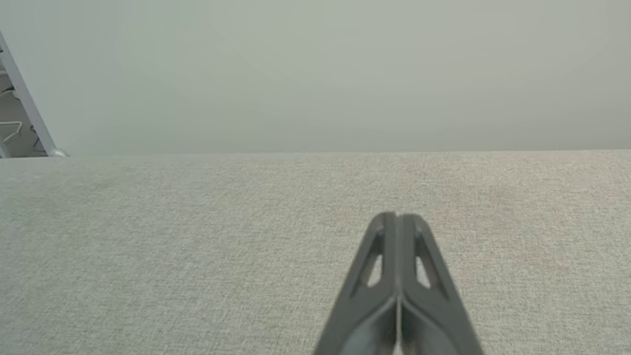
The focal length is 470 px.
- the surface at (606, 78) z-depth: 0.551 meters
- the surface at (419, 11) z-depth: 0.582 meters
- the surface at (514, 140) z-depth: 0.633 meters
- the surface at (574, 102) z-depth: 0.579 meters
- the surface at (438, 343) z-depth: 0.069 meters
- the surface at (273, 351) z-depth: 0.259 meters
